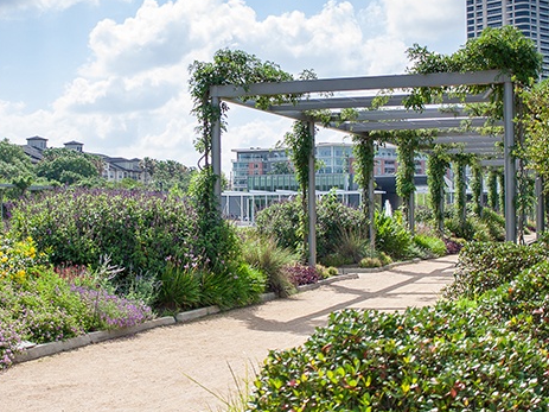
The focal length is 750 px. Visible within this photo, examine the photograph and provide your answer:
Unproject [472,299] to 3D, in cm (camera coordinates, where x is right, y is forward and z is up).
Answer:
(165, 650, -78)

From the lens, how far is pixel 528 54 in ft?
33.8

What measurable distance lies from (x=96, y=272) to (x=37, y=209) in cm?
145

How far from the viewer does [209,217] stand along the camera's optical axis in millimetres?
10247

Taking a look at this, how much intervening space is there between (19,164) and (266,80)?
5630 cm

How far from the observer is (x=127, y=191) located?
33.2 feet

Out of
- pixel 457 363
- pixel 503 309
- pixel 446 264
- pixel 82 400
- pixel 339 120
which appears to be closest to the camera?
pixel 457 363

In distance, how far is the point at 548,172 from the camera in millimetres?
7732

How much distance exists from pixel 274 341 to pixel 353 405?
468 centimetres

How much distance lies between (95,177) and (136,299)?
61.6 metres

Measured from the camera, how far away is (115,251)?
897 cm

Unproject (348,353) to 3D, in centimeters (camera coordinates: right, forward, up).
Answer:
(28, 298, -57)

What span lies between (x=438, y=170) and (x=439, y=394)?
19413 mm

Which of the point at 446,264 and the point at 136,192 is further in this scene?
the point at 446,264

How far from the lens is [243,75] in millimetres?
10906

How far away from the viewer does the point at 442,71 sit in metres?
10.8

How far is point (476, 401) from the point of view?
2706 mm

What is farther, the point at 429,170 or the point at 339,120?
the point at 429,170

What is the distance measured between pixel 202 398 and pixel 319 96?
308 inches

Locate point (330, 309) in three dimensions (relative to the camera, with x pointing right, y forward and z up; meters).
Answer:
(0.70, 9.68, -1.31)

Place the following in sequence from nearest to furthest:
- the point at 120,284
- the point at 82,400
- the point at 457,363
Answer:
1. the point at 457,363
2. the point at 82,400
3. the point at 120,284

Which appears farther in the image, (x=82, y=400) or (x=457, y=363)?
(x=82, y=400)

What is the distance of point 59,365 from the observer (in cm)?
617
